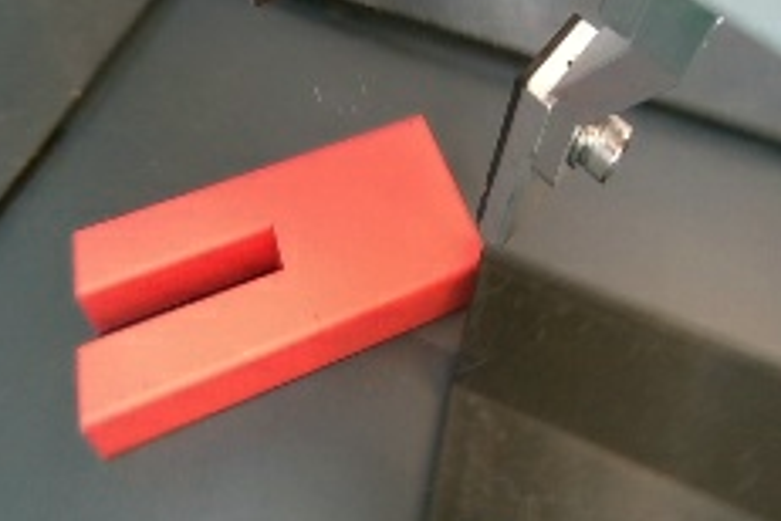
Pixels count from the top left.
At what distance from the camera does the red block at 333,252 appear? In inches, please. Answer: 8 inches
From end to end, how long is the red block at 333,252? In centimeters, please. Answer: 15 centimeters
